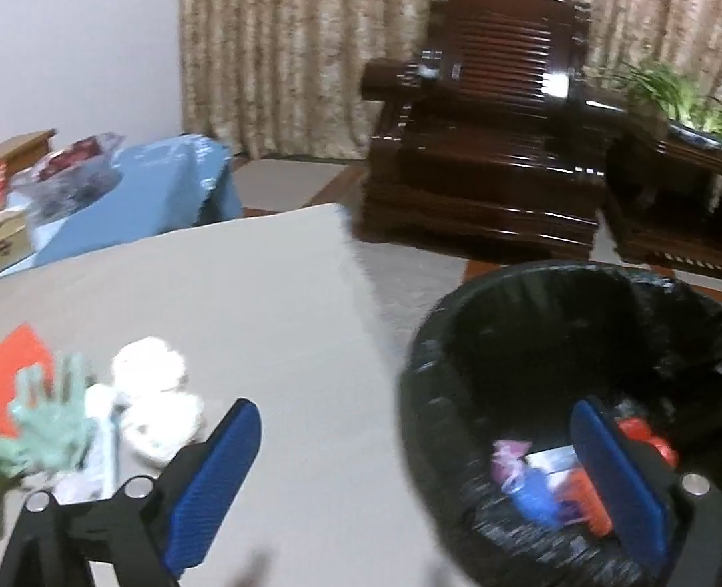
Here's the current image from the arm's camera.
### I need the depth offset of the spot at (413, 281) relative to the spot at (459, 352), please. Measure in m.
0.94m

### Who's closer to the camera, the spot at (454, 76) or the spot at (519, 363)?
the spot at (519, 363)

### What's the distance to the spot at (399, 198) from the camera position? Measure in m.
1.31m

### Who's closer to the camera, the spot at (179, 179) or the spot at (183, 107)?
the spot at (179, 179)

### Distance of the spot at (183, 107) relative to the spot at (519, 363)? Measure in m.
2.61m

